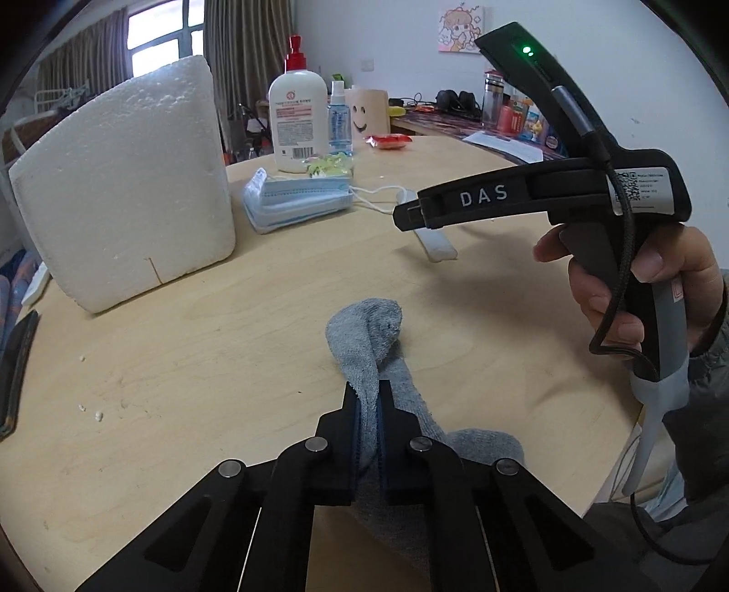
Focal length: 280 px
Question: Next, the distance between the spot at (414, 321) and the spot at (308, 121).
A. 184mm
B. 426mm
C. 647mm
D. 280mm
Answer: D

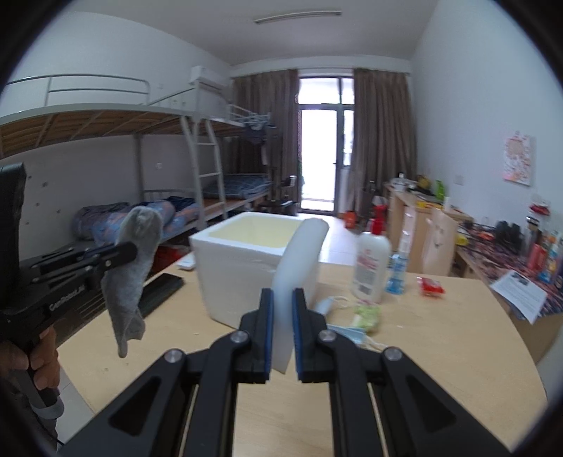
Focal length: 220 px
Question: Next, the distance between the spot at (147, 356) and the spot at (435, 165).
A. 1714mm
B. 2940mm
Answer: B

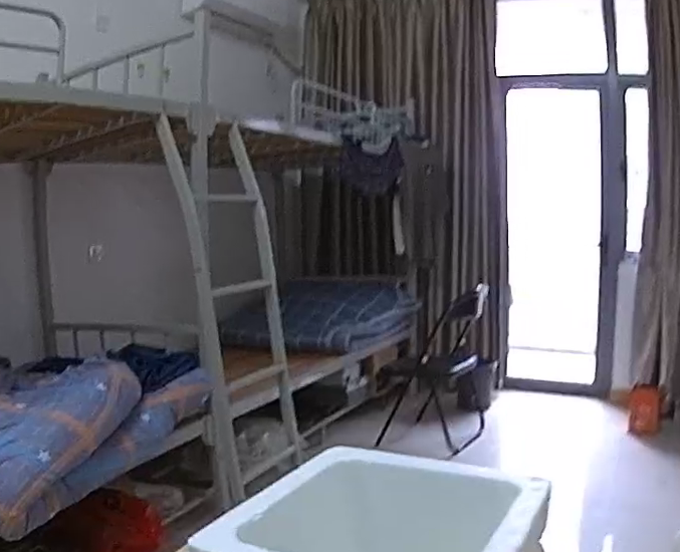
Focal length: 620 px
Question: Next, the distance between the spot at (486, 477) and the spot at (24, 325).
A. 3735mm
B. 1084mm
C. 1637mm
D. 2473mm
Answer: D

